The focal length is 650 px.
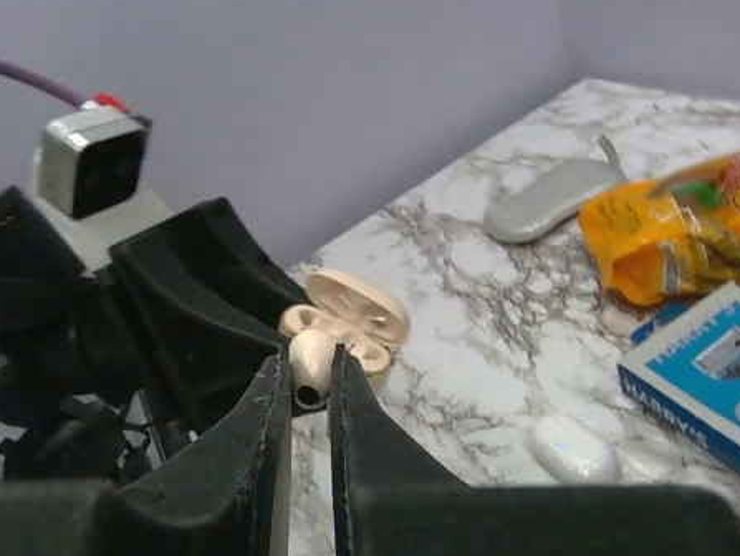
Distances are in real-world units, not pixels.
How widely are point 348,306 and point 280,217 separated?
56.5 centimetres

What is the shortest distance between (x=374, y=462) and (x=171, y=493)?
1.06 inches

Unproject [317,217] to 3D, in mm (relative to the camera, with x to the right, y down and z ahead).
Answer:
(-70, -79, 858)

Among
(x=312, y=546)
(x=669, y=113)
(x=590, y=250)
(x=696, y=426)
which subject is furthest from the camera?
(x=669, y=113)

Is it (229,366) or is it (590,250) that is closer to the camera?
(229,366)

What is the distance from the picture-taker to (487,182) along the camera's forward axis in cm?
81.7

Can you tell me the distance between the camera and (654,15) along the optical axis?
0.81 meters

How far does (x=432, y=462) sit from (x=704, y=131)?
2.509 feet

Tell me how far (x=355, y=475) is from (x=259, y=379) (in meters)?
0.05

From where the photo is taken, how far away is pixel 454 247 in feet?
2.41

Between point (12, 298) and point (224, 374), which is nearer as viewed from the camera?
point (224, 374)

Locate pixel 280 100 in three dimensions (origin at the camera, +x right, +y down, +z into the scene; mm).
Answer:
(-108, -213, 779)

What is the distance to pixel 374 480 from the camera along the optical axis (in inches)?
3.20

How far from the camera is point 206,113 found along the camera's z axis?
741mm

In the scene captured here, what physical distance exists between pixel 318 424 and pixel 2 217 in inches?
13.79

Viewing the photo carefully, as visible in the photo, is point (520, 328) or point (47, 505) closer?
point (47, 505)

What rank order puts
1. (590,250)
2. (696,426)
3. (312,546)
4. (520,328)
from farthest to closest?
(590,250)
(520,328)
(312,546)
(696,426)

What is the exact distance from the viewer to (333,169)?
33.25 inches

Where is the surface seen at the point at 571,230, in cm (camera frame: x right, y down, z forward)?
(20.7, -4.8, 67.9)

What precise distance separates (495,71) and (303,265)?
385mm

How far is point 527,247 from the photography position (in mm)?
687

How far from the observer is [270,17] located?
0.74 metres

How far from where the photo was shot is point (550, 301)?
60.7 cm
